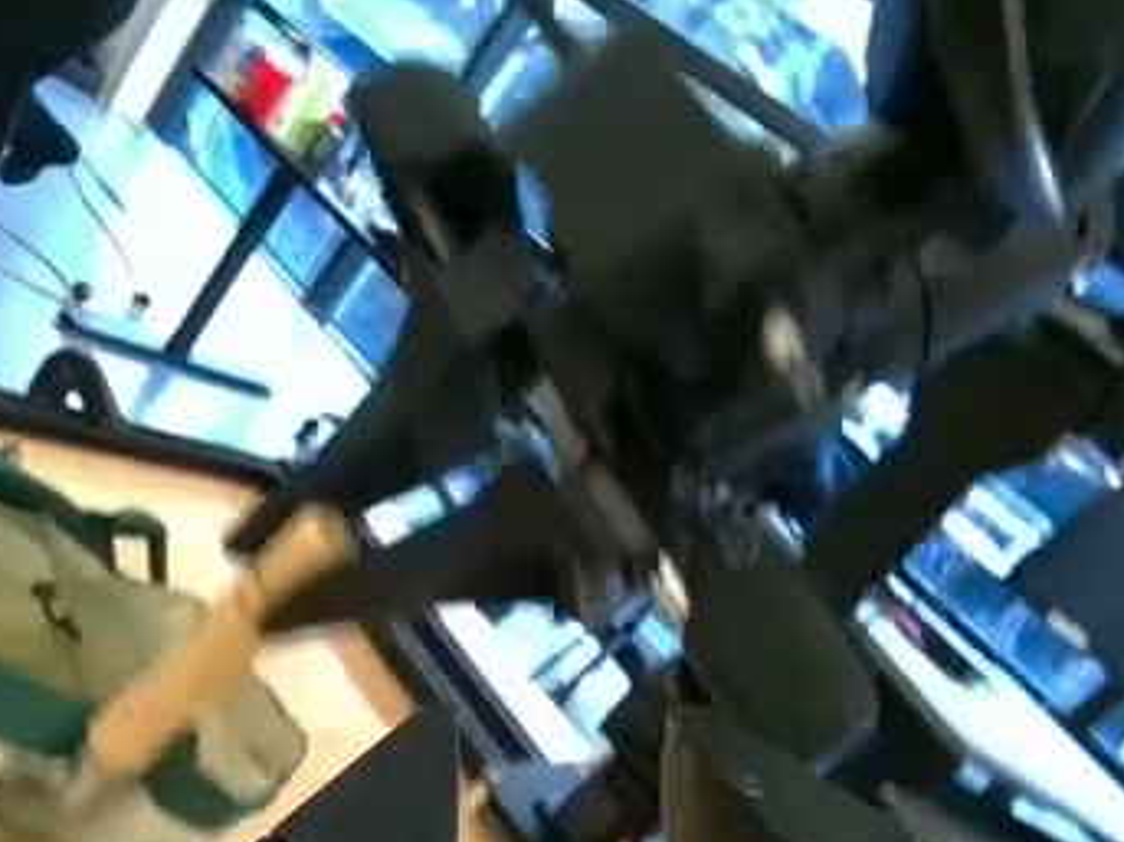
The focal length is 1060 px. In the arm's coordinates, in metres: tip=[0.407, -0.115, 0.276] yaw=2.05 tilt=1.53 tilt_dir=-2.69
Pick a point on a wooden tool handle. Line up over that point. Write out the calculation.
Wooden tool handle: at (204, 666)
Where the gripper would land: below the image
Offset right in the image ≈ -0.016 m
Offset up in the image ≈ 0.127 m
Image right, in the arm's axes = (cos(yaw), sin(yaw)) = (cos(2.05), sin(2.05)) = (-0.461, 0.887)
Image up, in the arm's axes = (-sin(yaw), cos(yaw)) = (-0.887, -0.461)
Move = offset right × image right + offset up × image up = -0.016 × (-0.461, 0.887) + 0.127 × (-0.887, -0.461) = (-0.105, -0.073) m
Goal = tip + move = (0.407, -0.115) + (-0.105, -0.073) = (0.302, -0.188) m
Distance to move = √((-0.105)² + (-0.073)²) = 0.128 m
Lined up before moving (within 0.02 m)? 0.128 ≥ 0.02, so no
